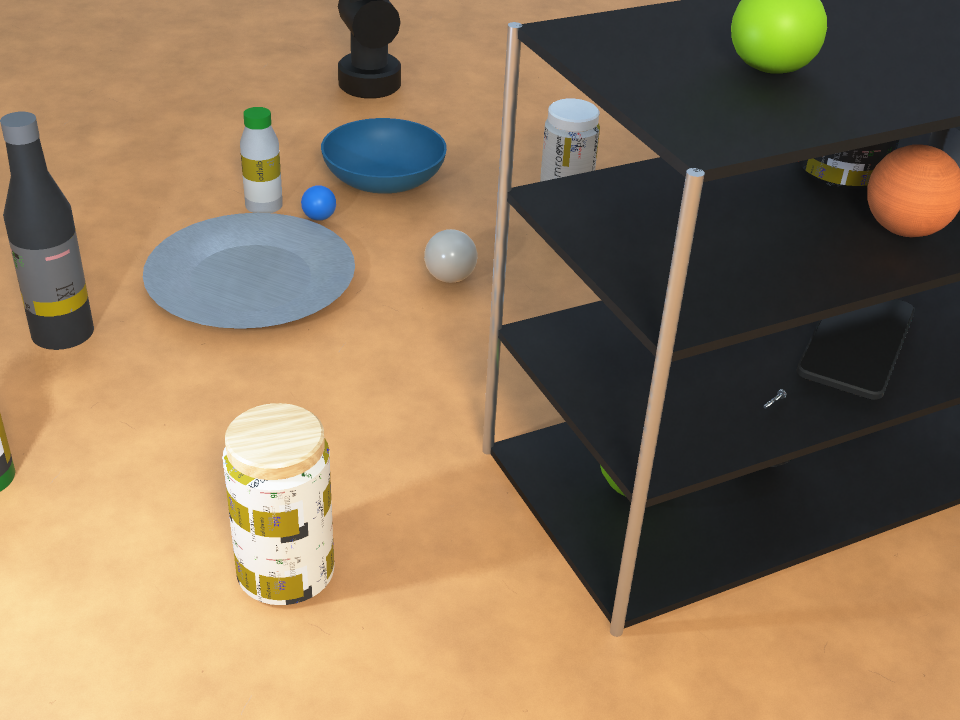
The jar at 279,503 lies at roughly 0.86m from the camera.
In camera coordinates, pixel 466,137 has a depth of 1.56m.
From where the picture was taken, the bowl at 383,154 is about 1.50m away.
From the lens, the bottle at 43,242 is about 1.10m away.
The phone at 857,348 is at a depth of 0.98m.
Going straight from the bowl at 383,154 to the jar at 279,503 covers 0.73m.
Comparing how far pixel 451,270 and pixel 342,505 are from the camera, the nearer is pixel 342,505.
Pixel 286,122 appears at a camera distance of 1.57m.
